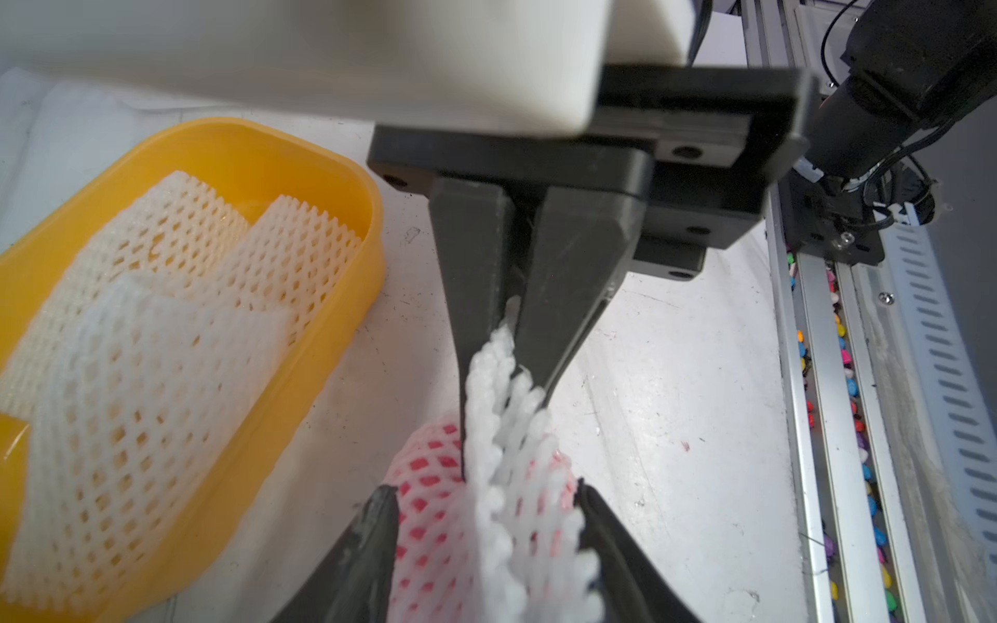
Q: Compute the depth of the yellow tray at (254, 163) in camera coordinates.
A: Close to 24.1 cm.
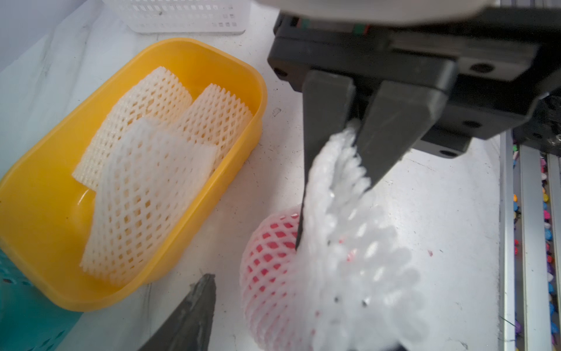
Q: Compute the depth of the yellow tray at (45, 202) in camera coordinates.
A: Close to 19.3 cm.
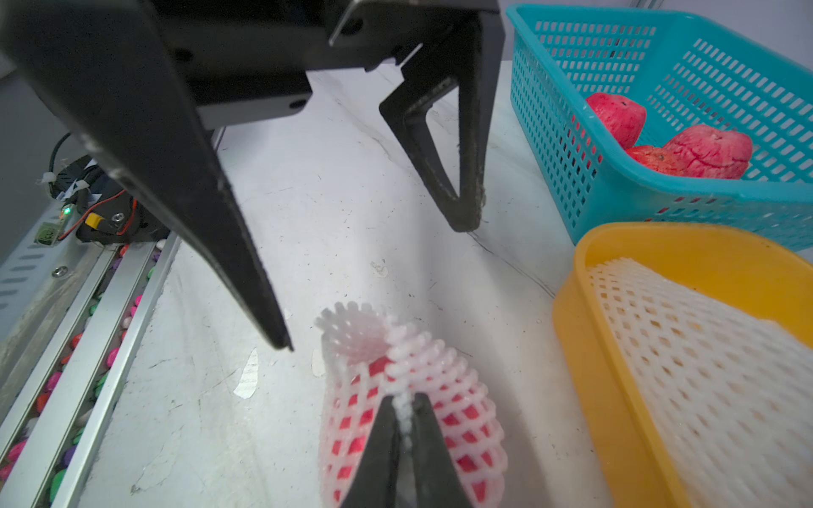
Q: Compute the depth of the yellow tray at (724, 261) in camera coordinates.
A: Close to 20.8 cm.
